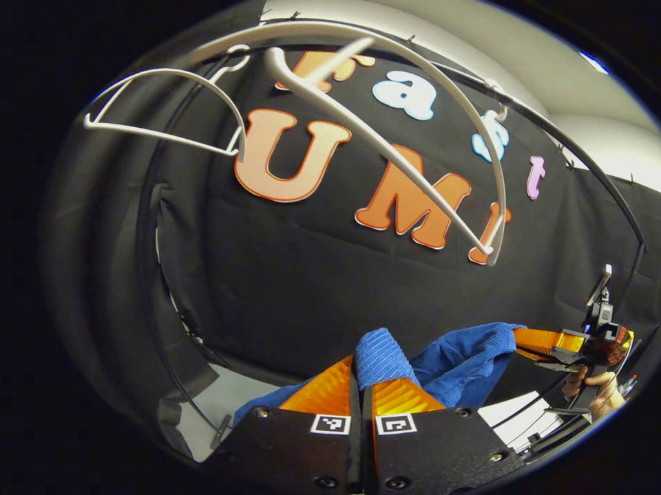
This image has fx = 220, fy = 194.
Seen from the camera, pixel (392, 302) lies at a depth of 75.5 cm.
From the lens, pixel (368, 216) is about 62.9 cm away.
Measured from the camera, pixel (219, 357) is 81.7 cm away.
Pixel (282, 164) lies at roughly 55.6 cm from the camera.
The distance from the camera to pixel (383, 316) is 77.5 cm.
